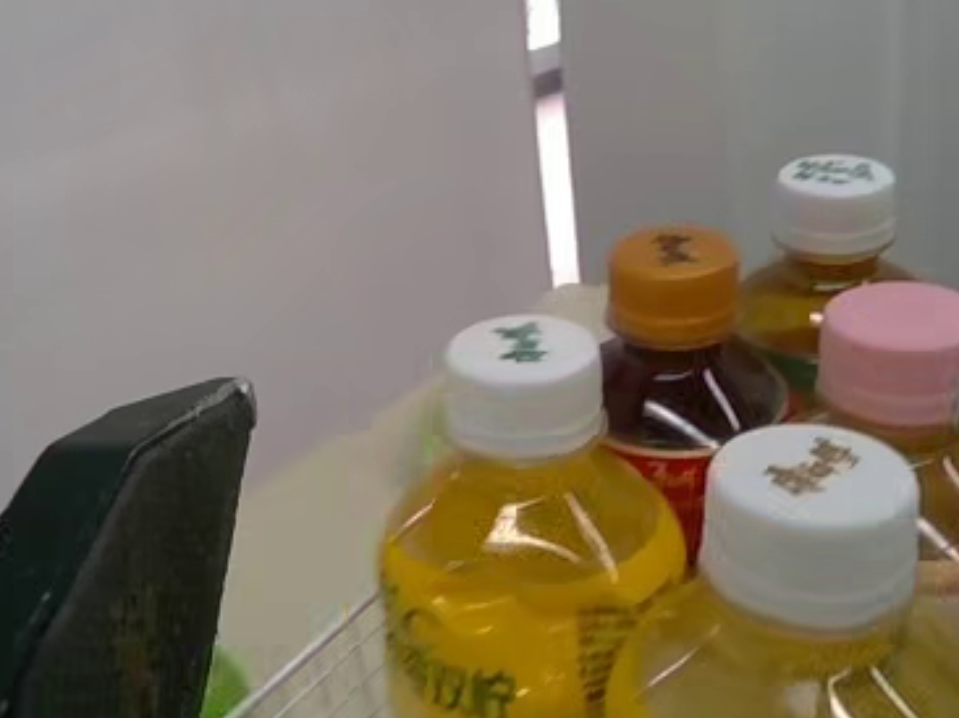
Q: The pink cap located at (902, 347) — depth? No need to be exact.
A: 8 in
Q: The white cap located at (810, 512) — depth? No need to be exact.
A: 6 in
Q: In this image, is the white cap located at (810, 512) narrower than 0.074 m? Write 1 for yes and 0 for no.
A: 1
